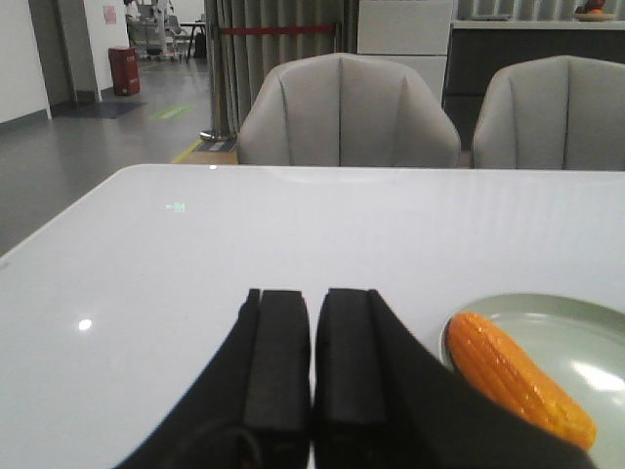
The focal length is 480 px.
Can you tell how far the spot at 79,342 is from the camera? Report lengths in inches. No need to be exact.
16 inches
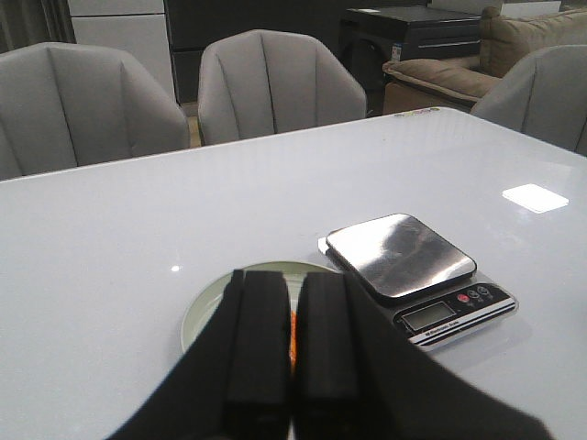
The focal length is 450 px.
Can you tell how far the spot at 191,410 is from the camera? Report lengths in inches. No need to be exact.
3 inches
